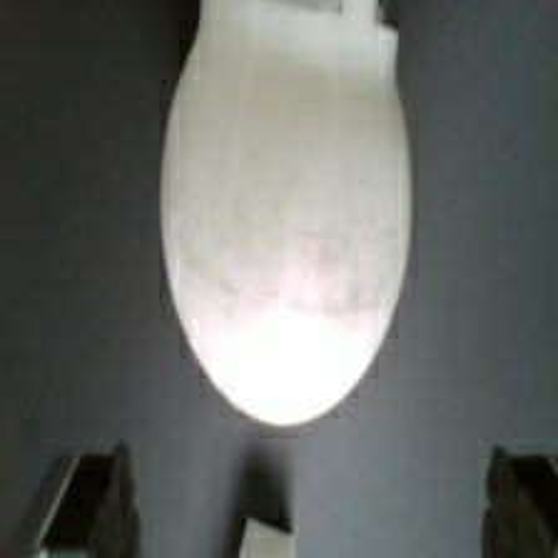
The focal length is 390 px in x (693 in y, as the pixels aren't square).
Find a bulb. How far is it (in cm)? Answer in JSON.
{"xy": [285, 193], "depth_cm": 7.0}
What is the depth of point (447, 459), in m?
0.164
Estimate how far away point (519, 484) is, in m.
0.073
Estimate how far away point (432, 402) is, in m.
0.156
